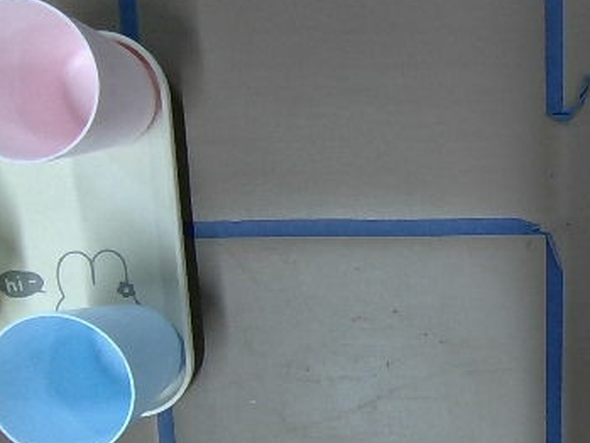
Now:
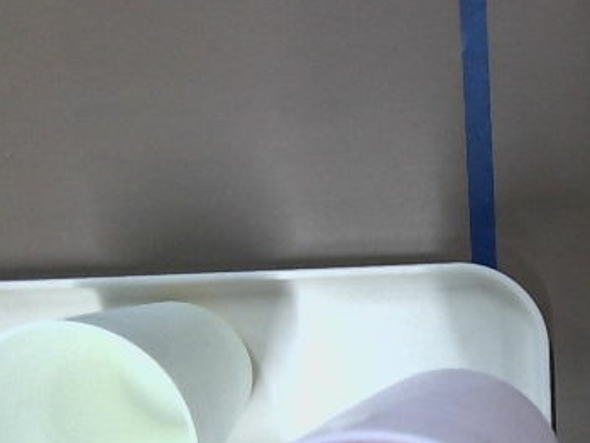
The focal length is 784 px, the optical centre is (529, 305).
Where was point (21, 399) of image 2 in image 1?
out of view
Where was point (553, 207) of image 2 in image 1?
out of view
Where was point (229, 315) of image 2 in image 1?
out of view
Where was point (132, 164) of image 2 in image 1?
out of view
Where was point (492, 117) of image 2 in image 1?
out of view
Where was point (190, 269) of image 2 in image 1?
out of view
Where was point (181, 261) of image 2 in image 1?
out of view
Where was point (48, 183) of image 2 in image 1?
out of view
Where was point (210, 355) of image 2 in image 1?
out of view
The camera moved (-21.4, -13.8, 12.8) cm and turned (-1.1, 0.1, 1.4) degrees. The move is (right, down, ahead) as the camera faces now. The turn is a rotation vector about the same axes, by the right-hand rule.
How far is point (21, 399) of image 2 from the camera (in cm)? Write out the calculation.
Match in image 1: out of view, so can't triangulate
Estimated depth ~ 25.9 cm
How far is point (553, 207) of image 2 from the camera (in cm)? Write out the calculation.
Match in image 1: out of view, so can't triangulate
Estimated depth ~ 30.9 cm
